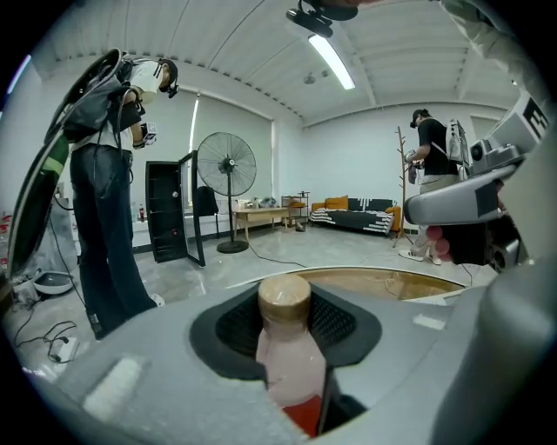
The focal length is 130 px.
Input: How far back from the lens is the spot at (214, 135)?
Output: 4.0ft
Input: How far does the camera sit from the spot at (394, 241)?
Output: 5.4ft
Input: 4.3ft: is the spot at (284, 99) farther than that from the camera? (yes/no)
Output: yes
Input: Now determine: the spot at (237, 273) or the spot at (340, 197), which is farther from the camera?
Output: the spot at (340, 197)
Input: Depth check: which is nearer the camera, the spot at (203, 232) or the spot at (332, 107)?
Output: the spot at (203, 232)
Input: How far would I have to move to get from the spot at (394, 241) to the spot at (237, 273) in a straight line?
Output: 7.3ft
Input: Estimate how far the spot at (332, 107) lies from the spot at (340, 197) in the physical scene.
Output: 7.3ft
